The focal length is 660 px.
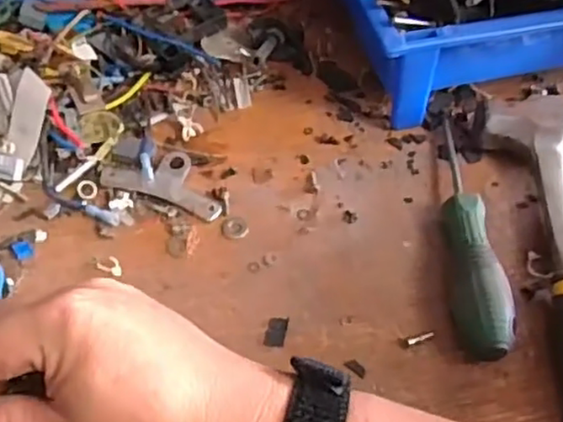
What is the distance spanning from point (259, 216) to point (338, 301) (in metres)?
0.080

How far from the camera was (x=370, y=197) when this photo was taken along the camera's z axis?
458 millimetres

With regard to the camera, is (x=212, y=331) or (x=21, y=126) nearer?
(x=212, y=331)

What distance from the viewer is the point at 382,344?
0.396 metres

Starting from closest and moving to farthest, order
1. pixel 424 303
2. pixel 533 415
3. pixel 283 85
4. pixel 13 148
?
pixel 533 415 → pixel 424 303 → pixel 13 148 → pixel 283 85

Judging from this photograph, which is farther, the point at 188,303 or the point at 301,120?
the point at 301,120

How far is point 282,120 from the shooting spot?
0.502 meters

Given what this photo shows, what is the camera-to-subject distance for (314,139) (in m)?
0.491

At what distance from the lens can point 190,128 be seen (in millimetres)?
487

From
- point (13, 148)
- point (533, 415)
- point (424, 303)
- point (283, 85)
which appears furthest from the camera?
point (283, 85)

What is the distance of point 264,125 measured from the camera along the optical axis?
50.0cm

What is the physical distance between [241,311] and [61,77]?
22.5 centimetres

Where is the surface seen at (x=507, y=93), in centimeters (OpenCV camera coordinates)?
(18.2, -9.4, 52.8)

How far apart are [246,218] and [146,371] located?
22.5 cm

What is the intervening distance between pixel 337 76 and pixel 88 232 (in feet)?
0.752

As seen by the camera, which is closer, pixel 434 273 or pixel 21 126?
pixel 434 273

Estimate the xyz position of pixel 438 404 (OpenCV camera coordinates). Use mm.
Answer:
(89, 110, 373)

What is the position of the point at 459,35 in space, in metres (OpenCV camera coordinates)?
(0.116, -0.115, 0.430)

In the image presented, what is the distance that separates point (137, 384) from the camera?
226 millimetres

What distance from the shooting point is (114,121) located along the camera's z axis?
1.578 feet

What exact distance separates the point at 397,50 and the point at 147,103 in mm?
194

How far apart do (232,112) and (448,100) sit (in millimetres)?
167

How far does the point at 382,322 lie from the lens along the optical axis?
404 mm
